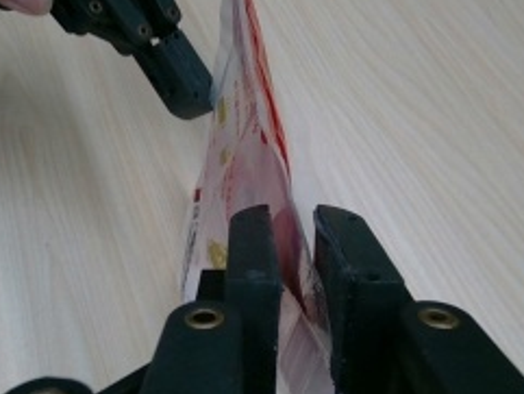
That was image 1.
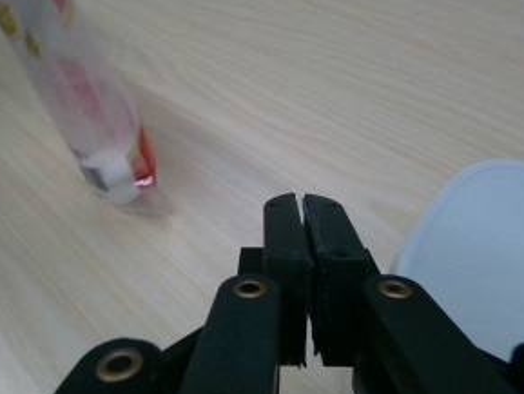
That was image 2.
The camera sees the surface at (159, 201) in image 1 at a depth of 31cm.
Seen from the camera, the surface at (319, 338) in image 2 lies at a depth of 8cm.
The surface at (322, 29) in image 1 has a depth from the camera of 41cm.
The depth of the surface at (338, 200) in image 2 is 25cm.
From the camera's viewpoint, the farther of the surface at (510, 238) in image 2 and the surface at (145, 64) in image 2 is the surface at (145, 64) in image 2.
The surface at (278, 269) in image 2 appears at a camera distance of 8cm.
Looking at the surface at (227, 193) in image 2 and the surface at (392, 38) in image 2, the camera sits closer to the surface at (227, 193) in image 2.
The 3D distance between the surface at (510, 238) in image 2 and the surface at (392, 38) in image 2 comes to 21cm.
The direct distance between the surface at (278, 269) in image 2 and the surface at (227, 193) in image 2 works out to 18cm.
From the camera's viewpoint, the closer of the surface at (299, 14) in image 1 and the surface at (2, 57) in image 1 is the surface at (2, 57) in image 1.
